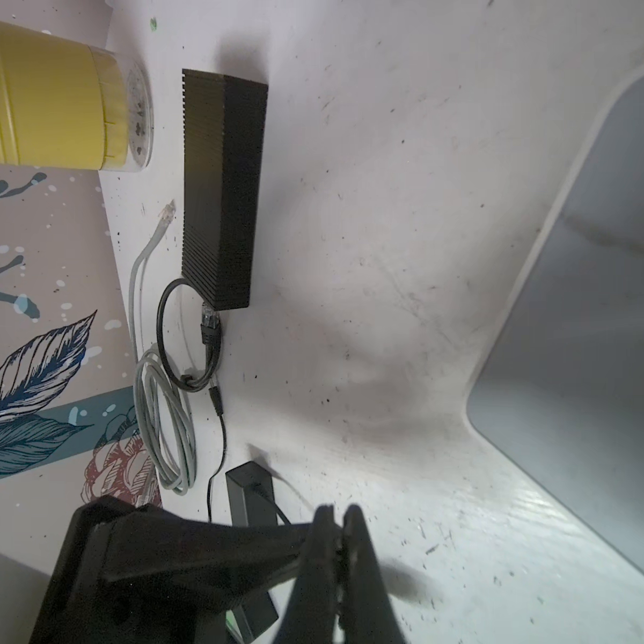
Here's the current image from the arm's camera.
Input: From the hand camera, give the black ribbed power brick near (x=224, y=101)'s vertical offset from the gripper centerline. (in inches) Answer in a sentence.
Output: In the gripper's frame, the black ribbed power brick sits relative to its pointing line, up or down, at 3.8 inches up.
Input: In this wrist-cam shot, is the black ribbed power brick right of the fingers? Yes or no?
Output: no
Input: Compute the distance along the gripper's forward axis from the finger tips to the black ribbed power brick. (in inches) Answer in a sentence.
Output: Moving straight along its axis, the tool tip reaches the level of the black ribbed power brick after 6.8 inches.
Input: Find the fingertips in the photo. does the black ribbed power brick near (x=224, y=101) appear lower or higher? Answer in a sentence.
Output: The black ribbed power brick near (x=224, y=101) is higher in the photo.
